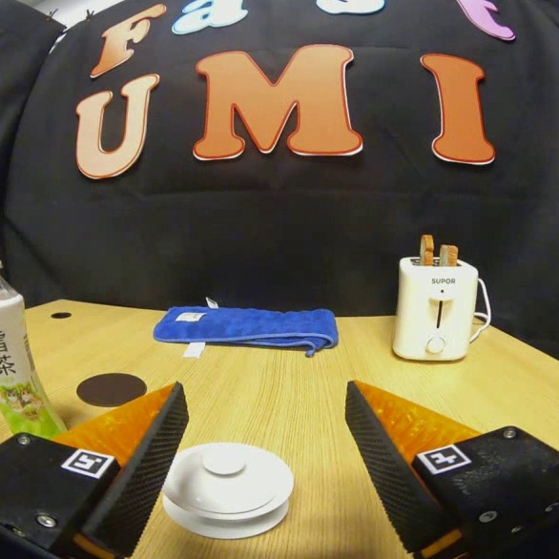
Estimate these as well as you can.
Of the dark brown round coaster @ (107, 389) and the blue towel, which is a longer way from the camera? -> blue towel
